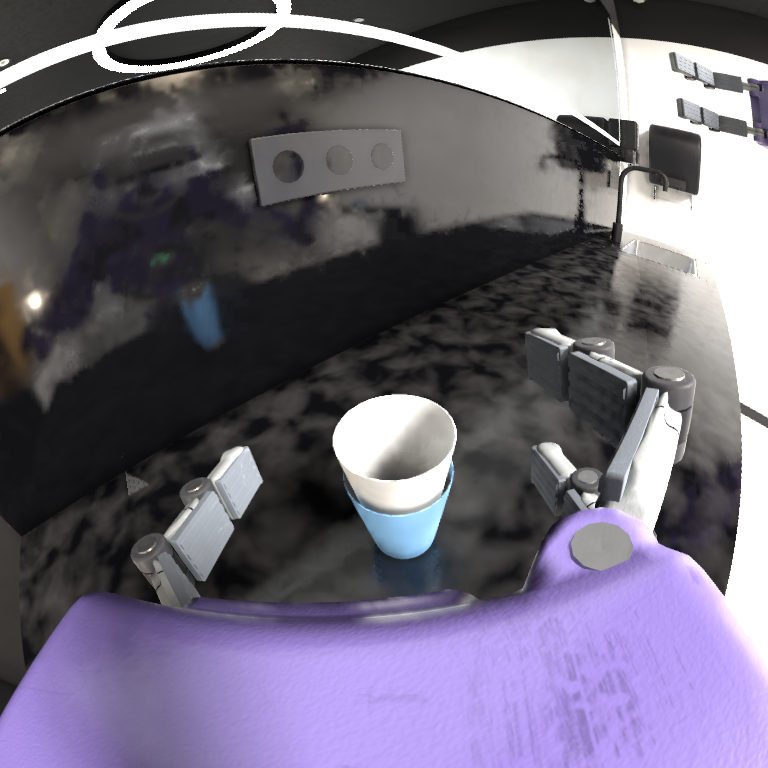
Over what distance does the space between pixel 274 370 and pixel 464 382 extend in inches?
9.47

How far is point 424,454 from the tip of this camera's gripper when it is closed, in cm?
8.6

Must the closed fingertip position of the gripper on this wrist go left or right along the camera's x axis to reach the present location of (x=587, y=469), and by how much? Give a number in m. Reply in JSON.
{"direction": "right", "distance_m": 0.080}

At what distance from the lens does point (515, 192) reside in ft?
2.041

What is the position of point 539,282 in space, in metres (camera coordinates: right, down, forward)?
(0.345, -0.225, 0.669)

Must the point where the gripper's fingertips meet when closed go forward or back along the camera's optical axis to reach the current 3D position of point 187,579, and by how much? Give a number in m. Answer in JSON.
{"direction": "back", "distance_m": 0.063}

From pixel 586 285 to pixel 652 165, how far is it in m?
1.401

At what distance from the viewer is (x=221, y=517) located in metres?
0.113

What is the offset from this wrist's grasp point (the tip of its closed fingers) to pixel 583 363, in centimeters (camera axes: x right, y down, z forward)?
(5.6, -3.1, -5.9)

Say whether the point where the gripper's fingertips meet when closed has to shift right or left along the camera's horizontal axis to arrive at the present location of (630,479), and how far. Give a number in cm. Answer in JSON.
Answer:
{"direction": "right", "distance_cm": 3.6}

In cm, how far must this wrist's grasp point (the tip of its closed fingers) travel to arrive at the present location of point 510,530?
16.2

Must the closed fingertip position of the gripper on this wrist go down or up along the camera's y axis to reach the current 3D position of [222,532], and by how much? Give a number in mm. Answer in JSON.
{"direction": "down", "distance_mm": 32}

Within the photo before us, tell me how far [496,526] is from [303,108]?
471 millimetres

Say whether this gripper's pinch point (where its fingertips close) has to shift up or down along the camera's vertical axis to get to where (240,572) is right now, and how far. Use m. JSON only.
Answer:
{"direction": "down", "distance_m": 0.125}

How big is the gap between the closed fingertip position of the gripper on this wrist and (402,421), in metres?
0.074

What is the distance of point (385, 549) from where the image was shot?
22.3cm

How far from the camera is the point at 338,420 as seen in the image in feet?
1.197

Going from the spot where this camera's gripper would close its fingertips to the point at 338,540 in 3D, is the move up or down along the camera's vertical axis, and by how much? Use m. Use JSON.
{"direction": "down", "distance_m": 0.099}

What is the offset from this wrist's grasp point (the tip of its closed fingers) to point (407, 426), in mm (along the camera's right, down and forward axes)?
(14, 2, 74)

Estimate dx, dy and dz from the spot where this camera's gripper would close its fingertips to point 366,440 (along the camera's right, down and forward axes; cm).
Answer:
(-1.3, 1.1, 7.2)
